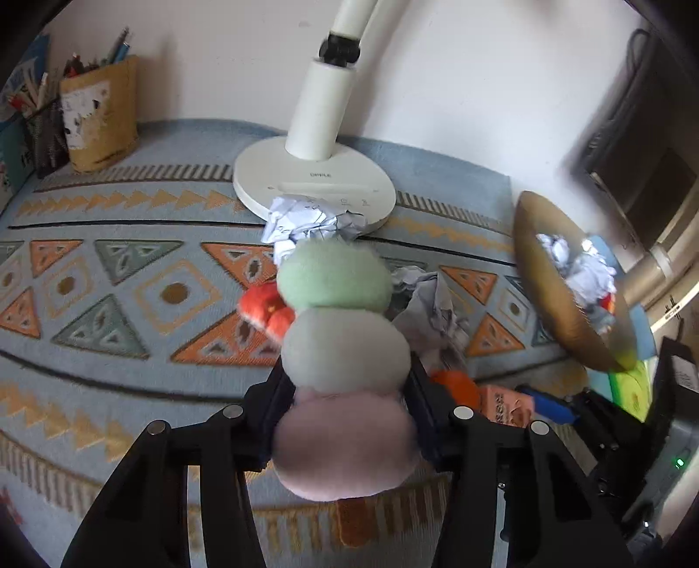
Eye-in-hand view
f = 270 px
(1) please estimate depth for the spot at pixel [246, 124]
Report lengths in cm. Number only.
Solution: 26
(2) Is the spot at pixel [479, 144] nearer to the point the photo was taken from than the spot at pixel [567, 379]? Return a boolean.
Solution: False
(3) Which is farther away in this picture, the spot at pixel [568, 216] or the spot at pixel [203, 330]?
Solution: spot at pixel [568, 216]
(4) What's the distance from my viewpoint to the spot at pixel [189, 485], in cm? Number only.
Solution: 9
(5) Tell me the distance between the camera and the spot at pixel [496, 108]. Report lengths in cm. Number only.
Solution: 26
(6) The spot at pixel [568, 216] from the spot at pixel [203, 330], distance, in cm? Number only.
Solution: 67
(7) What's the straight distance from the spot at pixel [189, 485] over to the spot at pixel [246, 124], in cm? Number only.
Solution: 34
